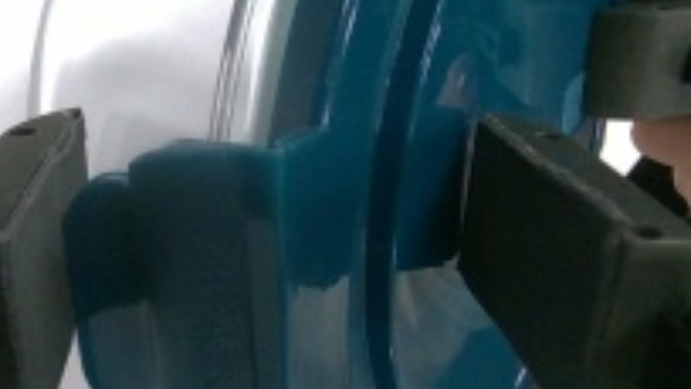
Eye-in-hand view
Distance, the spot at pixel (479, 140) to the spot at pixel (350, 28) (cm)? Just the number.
3.2
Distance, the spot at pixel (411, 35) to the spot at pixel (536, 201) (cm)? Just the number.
2.6
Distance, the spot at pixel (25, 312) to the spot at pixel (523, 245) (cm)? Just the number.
6.2
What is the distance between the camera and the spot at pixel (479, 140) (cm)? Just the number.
11.0
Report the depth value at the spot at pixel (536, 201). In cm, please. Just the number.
9.6
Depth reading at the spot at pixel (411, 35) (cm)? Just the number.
9.6
